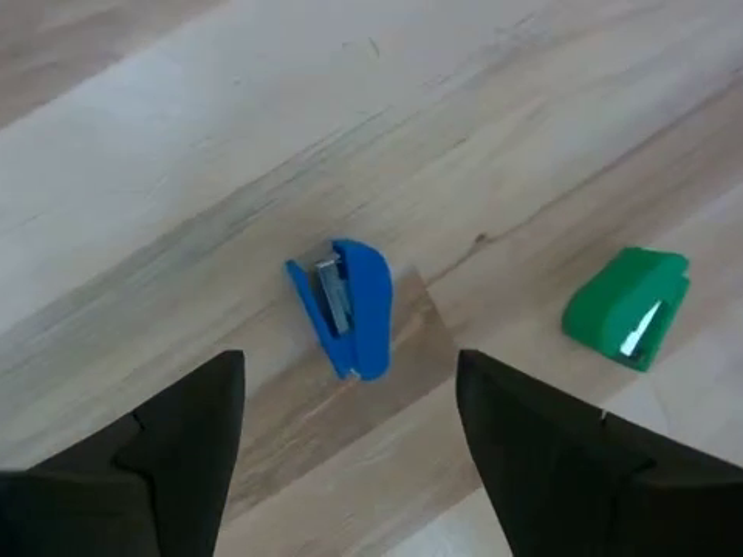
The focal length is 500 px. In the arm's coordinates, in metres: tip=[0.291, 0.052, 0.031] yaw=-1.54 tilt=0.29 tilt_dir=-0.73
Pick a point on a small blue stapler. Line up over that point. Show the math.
Small blue stapler: at (347, 302)
Going straight down, the gripper lands at: (324, 339)
Offset right in the picture ≈ 0.006 m
Offset up in the picture ≈ 0.010 m
Picture right, in the arm's axes = (cos(yaw), sin(yaw)) = (cos(-1.54), sin(-1.54)) = (0.031, -1.000)
Picture up, in the arm's axes = (-sin(yaw), cos(yaw)) = (1.000, 0.031)
Move = offset right * picture right + offset up * picture up = 0.006 * (0.031, -1.000) + 0.010 * (1.000, 0.031) = (0.010, -0.006) m
Goal = tip + move = (0.291, 0.052) + (0.010, -0.006) = (0.301, 0.046) m
Distance to move = sqrt(0.010^2 + (-0.006)^2) = 0.012 m
Lined up already (within 0.02 m)? 0.012 < 0.02, so yes
